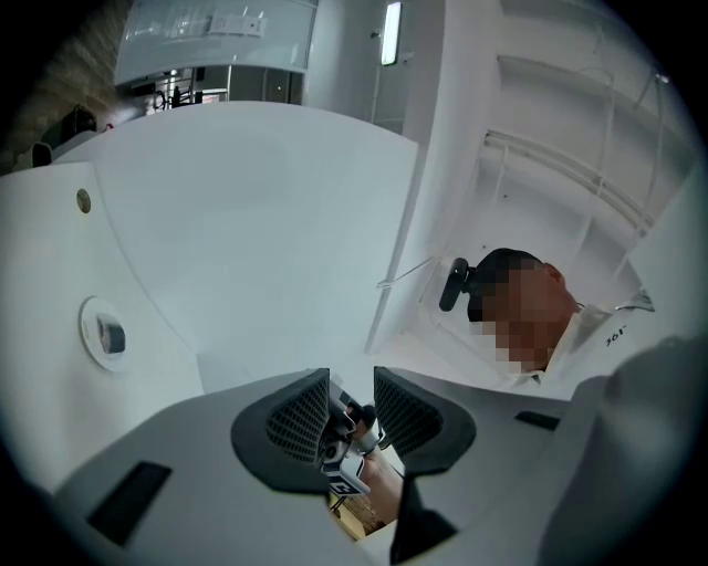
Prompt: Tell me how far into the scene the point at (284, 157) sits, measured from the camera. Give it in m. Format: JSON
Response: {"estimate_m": 0.46}

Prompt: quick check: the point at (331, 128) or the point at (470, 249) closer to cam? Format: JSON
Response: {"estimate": "point at (331, 128)"}

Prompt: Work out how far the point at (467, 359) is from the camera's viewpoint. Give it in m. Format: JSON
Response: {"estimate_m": 1.98}

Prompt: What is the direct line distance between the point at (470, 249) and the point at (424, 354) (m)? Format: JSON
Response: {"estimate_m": 1.59}

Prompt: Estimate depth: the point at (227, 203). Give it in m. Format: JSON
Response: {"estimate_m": 0.42}

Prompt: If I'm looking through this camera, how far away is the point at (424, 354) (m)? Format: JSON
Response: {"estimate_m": 2.25}

